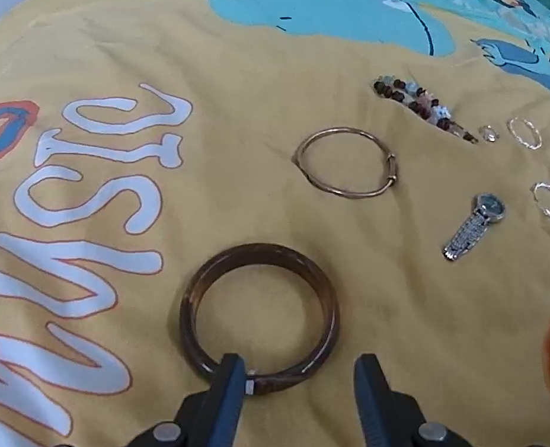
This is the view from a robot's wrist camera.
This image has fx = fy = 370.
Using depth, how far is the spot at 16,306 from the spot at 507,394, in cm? 25.6 cm
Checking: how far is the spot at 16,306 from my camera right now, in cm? 15.0 cm
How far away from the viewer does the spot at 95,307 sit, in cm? 15.8 cm
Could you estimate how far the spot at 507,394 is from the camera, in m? 0.141 m
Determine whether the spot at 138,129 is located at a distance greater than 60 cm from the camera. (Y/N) N
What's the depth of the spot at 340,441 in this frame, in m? 0.129 m
